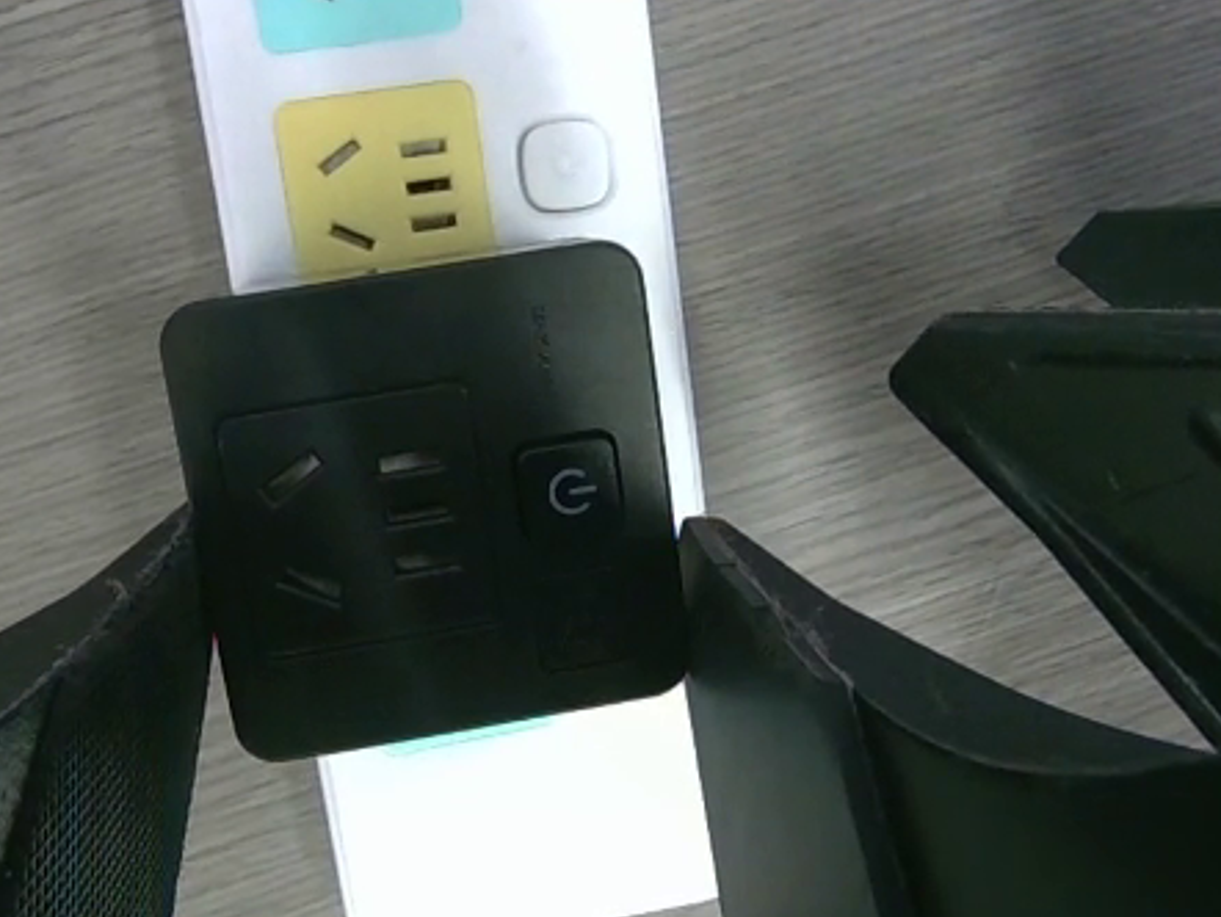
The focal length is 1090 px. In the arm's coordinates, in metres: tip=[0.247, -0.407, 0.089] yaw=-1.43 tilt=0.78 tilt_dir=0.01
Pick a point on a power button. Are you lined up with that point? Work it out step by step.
Power button: at (573, 504)
Going straight down, the gripper lands at: (461, 539)
Gap right in the picture ~ 0.012 m
Gap up in the picture ~ 0.007 m
Picture right, in the arm's axes = (cos(yaw), sin(yaw)) = (cos(-1.43), sin(-1.43)) = (0.140, -0.990)
Picture up, in the arm's axes = (-sin(yaw), cos(yaw)) = (0.990, 0.140)
Move = gap right * picture right + gap up * picture up = 0.012 * (0.140, -0.990) + 0.007 * (0.990, 0.140) = (0.009, -0.011) m
Target = tip + move = (0.247, -0.407) + (0.009, -0.011) = (0.256, -0.418) m
Distance to move = sqrt(0.009**2 + (-0.011)**2) = 0.014 m
Lined up (within 0.02 m)? 0.014 < 0.02, so yes
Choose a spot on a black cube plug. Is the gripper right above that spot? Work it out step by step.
Black cube plug: at (424, 462)
Going straight down, the gripper lands at: (461, 539)
Gap right in the picture ~ -0.006 m
Gap up in the picture ~ 0.013 m
Picture right, in the arm's axes = (cos(yaw), sin(yaw)) = (cos(-1.43), sin(-1.43)) = (0.140, -0.990)
Picture up, in the arm's axes = (-sin(yaw), cos(yaw)) = (0.990, 0.140)
Move = gap right * picture right + gap up * picture up = -0.006 * (0.140, -0.990) + 0.013 * (0.990, 0.140) = (0.012, 0.008) m
Target = tip + move = (0.247, -0.407) + (0.012, 0.008) = (0.259, -0.399) m
Distance to move = sqrt(0.012**2 + 0.008**2) = 0.014 m
Lined up (within 0.02 m)? 0.014 < 0.02, so yes
